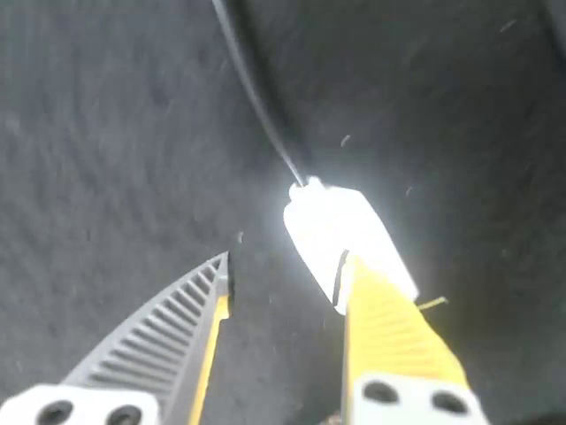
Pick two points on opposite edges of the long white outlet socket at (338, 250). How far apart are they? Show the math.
Physical span ≈ 3.4 cm
Endpoints: (307, 267), (384, 226)
Span in pixels = √((384 − 307)² + (267 − 226)²) = 87 px
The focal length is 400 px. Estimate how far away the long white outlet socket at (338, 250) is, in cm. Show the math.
Distance = focal length × physical span / span in pixels = 400 × 3.4 / 87 = 15.6 cm
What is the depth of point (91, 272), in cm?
15.7
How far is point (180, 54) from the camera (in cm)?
12.0
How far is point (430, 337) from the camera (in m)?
0.088
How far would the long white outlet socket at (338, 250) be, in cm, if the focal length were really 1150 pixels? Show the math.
Distance = focal length × physical span / span in pixels = 1150 × 3.4 / 87 = 44.9 cm
